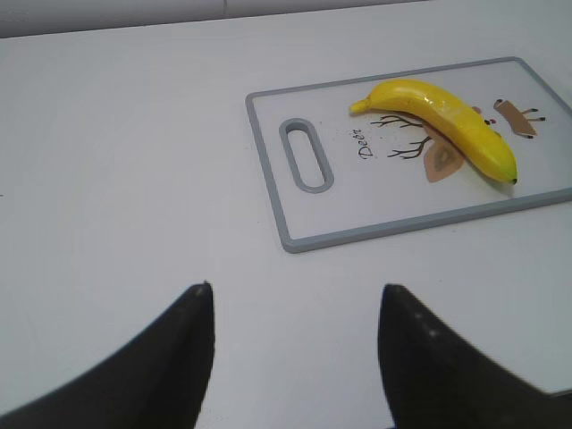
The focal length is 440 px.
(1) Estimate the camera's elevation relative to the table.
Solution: 337 millimetres.
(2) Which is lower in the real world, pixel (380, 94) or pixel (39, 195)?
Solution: Pixel (39, 195).
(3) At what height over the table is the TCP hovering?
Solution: 223 millimetres.
